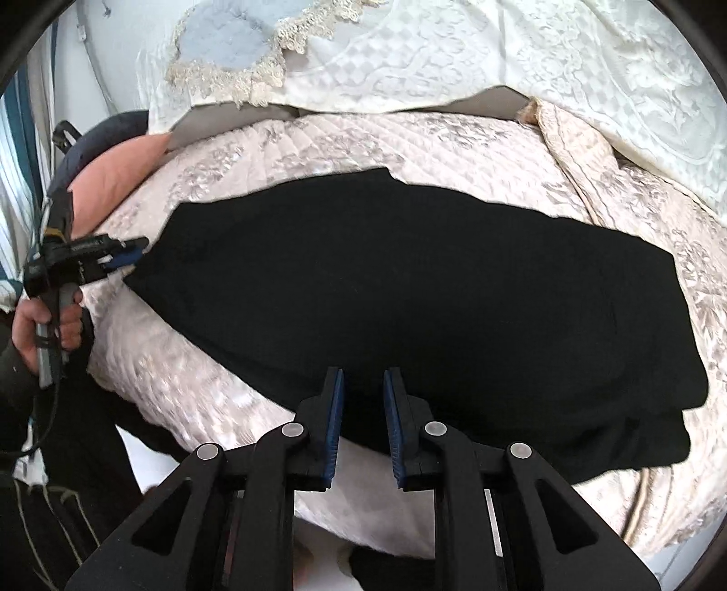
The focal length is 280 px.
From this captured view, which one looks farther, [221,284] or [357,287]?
[221,284]

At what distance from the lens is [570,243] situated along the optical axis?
0.552ft

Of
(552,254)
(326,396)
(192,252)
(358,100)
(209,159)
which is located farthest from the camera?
(209,159)

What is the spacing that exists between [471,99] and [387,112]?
165 millimetres

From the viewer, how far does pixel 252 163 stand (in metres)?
0.405

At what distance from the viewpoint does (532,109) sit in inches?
12.61

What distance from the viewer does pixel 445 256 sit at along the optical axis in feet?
0.618

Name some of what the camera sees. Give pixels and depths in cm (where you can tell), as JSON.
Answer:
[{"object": "white lace cover", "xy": [545, 59]}, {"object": "quilted pink bedspread", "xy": [346, 137], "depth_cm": 38.5}]

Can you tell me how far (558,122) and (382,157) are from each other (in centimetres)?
30.9

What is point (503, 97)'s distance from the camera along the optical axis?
1.111 feet

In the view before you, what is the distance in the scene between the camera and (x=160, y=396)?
18.2cm

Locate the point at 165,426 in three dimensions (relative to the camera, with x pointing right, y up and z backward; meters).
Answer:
(-0.181, -0.112, -0.192)

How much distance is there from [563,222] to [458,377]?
0.165 meters

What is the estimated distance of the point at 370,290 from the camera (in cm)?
18.4

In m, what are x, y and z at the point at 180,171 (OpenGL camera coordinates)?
(-0.422, 0.310, -0.494)

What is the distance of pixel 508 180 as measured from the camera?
0.825 feet

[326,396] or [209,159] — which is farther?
[209,159]

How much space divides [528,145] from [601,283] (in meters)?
0.279
